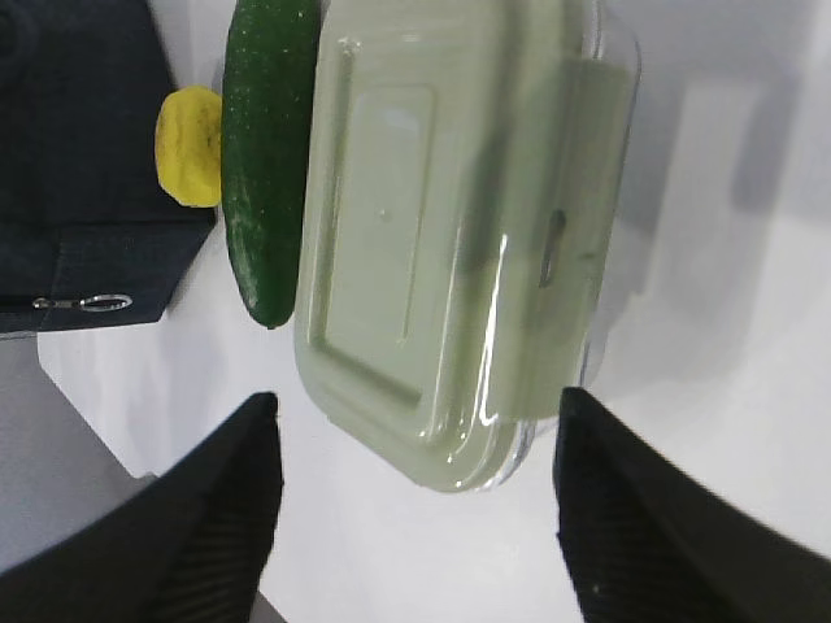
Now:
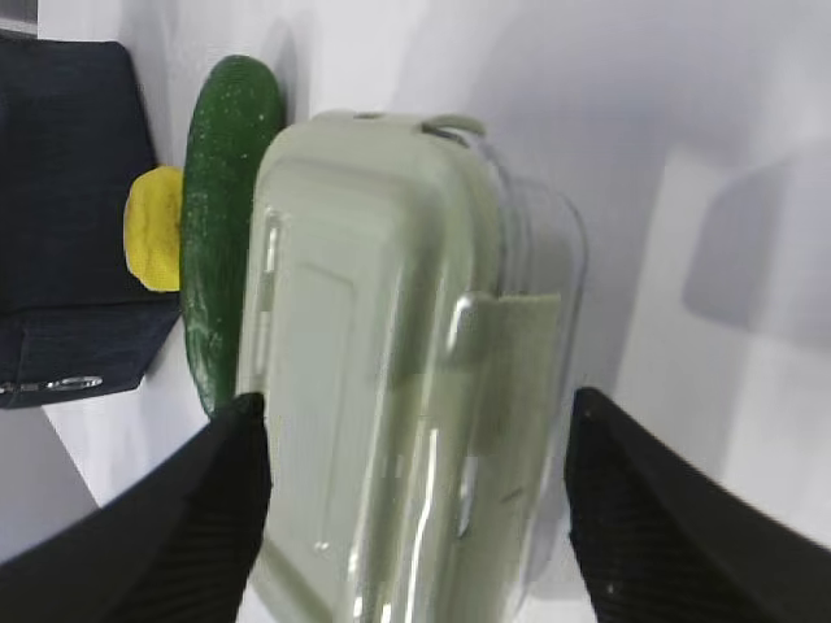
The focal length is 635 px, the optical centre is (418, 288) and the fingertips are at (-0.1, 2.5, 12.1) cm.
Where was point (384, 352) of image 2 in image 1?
[472, 124]
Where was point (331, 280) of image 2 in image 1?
[409, 89]
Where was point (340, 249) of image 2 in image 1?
[420, 61]
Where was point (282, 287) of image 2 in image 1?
[356, 116]
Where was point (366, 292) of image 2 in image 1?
[449, 87]
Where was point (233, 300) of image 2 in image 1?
[274, 190]
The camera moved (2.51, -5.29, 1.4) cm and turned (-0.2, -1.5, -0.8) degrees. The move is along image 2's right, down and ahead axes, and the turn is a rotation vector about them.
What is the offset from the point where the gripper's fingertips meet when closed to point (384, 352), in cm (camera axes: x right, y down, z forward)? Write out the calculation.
Match in image 1: (472, 124)
Lens distortion: small
With the camera's turn undone = (472, 124) rotated by (0.2, 1.5, 0.8) degrees = (491, 122)
Disparity in y = 122 − 352 = -230 px
Pixels from centre = 122 − 288 = -166 px
Depth = (focal length × move down − pixels from centre × move ahead) / disparity = (635 × (-5.29) − (-166) × 1.4) / (-230) = (-3359.15 − (-232.4)) / (-230) = -3126.75 / (-230) = 13.6 cm
Right of the camera = (x − centre x) × depth / focal length = (384 − 418) × 13.6 / 635 = -0.7 cm
Down from the camera = (y − centre y) × depth / focal length = (352 − 288) × 13.6 / 635 = 1.4 cm
Offset = (right, down, depth) − fingertips = (-0.7, 1.4, 13.6) − (-0.1, 2.5, 12.1) = (-0.6, -1.1, 1.5) cm
Between the fingers? no
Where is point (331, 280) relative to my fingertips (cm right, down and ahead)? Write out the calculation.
Match in image 1: (409, 89)
Lens distortion: small
With the camera's turn undone = (409, 89) rotated by (0.2, 1.5, 0.8) degrees = (428, 87)
Disparity in y = 87 − 280 = -193 px
Pixels from centre = 87 − 288 = -201 px
Depth = (focal length × move down − pixels from centre × move ahead) / disparity = (635 × (-5.29) − (-201) × 1.4) / (-193) = (-3359.15 − (-281.4)) / (-193) = -3077.75 / (-193) = 15.9 cm
Right of the camera = (x − centre x) × depth / focal length = (331 − 418) × 15.9 / 635 = -2.2 cm
Down from the camera = (y − centre y) × depth / focal length = (280 − 288) × 15.9 / 635 = -0.2 cm
Offset = (right, down, depth) − fingertips = (-2.2, -0.2, 15.9) − (-0.1, 2.5, 12.1) = (-2.1, -2.7, 3.8) cm
Between the fingers? no
